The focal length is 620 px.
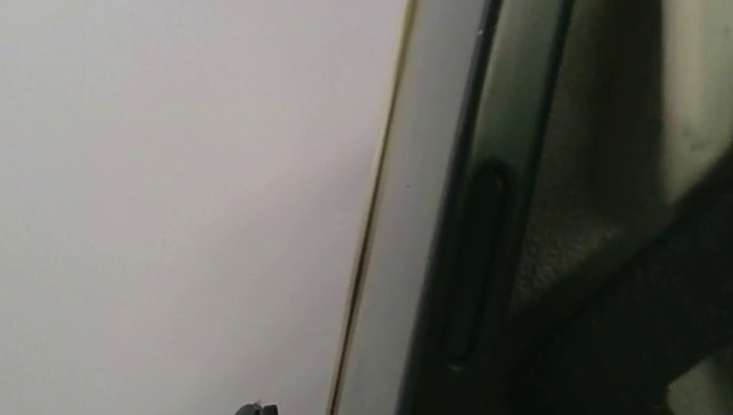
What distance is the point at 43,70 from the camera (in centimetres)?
25.9

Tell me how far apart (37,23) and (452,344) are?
0.857 feet

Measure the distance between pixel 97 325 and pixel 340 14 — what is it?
0.20 meters

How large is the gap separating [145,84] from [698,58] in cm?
26.1

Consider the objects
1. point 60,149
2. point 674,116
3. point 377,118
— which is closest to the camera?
point 674,116

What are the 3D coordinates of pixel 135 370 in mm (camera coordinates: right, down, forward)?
(-122, 86, 314)

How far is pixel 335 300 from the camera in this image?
362 millimetres

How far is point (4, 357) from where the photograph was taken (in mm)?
281

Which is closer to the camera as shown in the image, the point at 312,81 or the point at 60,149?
the point at 60,149

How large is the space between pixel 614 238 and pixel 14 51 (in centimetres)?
26.4

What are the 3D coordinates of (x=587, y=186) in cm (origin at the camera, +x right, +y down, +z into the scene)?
(2.4, -0.2, 6.9)

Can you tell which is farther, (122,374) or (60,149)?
(122,374)

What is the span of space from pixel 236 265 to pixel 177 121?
0.08m

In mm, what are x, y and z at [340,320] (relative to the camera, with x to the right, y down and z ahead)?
(-16, 68, 366)

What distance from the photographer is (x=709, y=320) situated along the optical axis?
0.161 ft

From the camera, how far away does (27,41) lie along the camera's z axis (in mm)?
253

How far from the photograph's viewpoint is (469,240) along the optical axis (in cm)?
6.1

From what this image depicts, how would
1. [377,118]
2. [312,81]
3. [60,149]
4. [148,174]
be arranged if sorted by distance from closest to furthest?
[60,149] → [148,174] → [312,81] → [377,118]

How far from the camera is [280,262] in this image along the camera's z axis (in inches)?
13.32

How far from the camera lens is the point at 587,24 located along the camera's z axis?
0.07 metres

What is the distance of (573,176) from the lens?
6.9cm

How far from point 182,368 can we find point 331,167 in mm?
137

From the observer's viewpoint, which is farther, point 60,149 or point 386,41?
point 386,41
